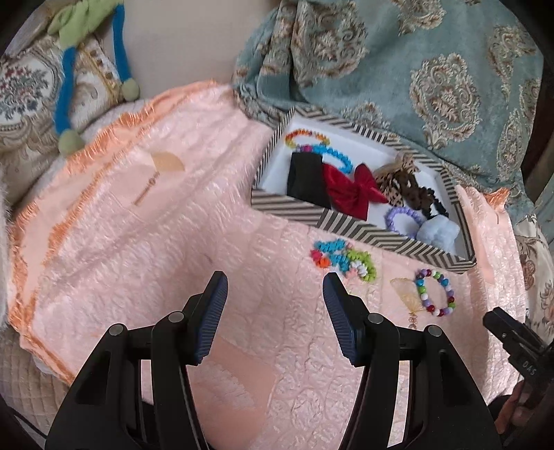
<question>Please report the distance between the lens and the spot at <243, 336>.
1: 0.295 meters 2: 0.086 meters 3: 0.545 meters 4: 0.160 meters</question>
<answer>4: 0.160 meters</answer>
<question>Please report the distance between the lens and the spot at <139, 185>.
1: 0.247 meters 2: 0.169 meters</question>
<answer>1: 0.247 meters</answer>
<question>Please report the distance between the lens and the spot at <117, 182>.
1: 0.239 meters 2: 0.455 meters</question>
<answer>1: 0.239 meters</answer>
